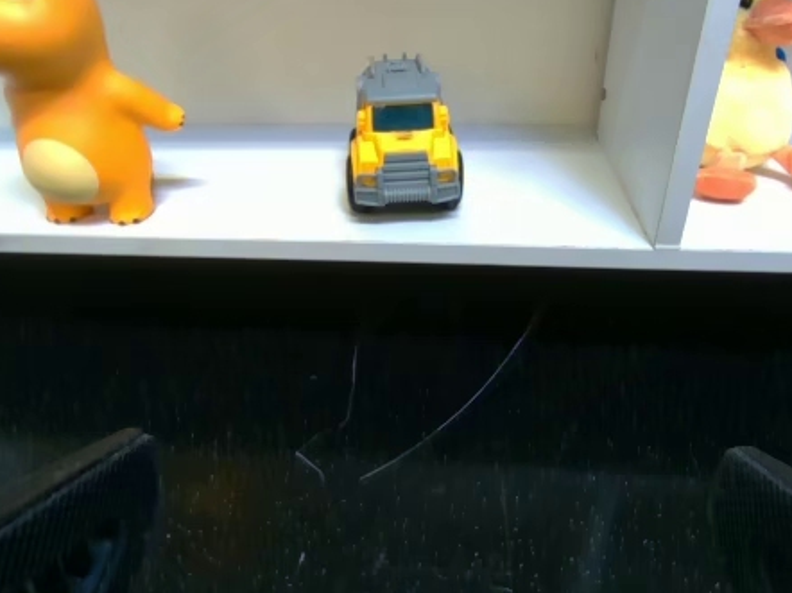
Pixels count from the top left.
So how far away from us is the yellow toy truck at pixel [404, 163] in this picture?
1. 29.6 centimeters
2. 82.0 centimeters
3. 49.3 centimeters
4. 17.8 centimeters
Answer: 1. 29.6 centimeters
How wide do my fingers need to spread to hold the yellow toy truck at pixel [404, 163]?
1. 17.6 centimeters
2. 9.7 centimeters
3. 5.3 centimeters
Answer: 3. 5.3 centimeters
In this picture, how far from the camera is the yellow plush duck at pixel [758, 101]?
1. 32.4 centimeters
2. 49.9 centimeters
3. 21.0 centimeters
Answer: 1. 32.4 centimeters
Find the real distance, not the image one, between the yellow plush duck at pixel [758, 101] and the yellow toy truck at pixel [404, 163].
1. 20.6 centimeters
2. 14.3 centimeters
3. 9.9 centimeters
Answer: 1. 20.6 centimeters
